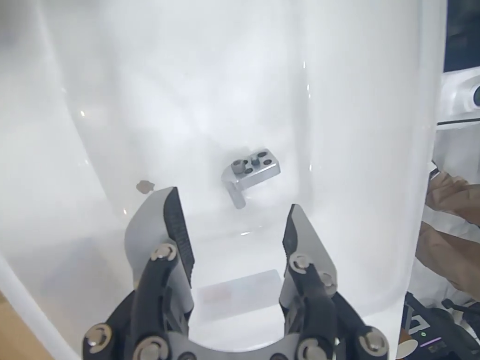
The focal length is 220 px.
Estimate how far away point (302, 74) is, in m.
0.158
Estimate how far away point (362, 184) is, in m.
0.200
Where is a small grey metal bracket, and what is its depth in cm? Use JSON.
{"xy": [251, 174], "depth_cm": 15.8}
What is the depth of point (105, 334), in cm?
7.3
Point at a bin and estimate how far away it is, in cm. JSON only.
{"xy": [67, 115], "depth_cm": 14.8}
